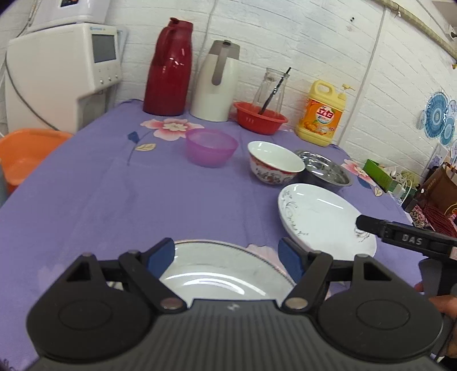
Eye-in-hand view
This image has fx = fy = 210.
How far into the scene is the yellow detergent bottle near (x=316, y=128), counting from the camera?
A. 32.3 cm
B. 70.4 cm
B. 70.4 cm
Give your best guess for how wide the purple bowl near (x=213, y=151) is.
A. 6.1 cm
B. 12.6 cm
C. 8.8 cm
C. 8.8 cm
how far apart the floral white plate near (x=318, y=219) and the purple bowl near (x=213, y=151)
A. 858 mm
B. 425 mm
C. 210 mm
C. 210 mm
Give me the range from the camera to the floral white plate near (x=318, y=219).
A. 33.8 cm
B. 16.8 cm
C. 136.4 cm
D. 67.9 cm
A. 33.8 cm
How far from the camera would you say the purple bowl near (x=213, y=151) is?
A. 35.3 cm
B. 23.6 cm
A. 35.3 cm
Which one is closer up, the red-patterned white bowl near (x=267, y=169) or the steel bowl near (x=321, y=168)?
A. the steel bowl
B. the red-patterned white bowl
B. the red-patterned white bowl
